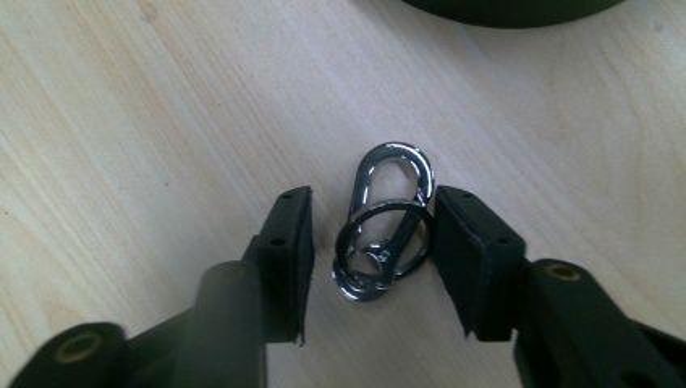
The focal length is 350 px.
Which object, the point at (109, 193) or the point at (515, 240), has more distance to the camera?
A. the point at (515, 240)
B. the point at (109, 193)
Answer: B
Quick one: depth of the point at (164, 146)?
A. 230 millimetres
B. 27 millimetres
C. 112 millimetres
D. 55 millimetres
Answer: C
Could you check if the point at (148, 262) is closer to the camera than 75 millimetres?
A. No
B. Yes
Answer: A
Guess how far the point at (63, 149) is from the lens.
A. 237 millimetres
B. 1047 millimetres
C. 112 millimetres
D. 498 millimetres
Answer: C
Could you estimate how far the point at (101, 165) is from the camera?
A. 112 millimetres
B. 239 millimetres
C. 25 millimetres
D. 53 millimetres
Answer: A
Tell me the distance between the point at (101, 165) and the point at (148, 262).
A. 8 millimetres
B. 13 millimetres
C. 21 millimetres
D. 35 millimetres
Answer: D
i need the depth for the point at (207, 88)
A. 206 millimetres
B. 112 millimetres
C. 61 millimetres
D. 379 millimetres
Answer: B
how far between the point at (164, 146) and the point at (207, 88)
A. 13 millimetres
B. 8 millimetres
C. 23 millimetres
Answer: C
